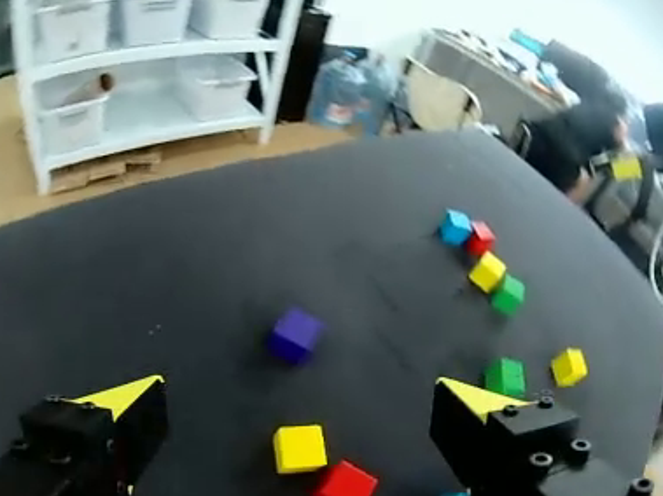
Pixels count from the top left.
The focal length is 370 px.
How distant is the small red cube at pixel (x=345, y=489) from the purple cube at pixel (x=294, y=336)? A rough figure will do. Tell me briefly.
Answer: Just about 13 cm.
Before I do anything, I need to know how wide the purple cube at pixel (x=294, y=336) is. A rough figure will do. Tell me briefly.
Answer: It measures about 3 cm.
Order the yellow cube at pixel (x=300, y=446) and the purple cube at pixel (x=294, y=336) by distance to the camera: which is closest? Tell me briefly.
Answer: I'd say the yellow cube.
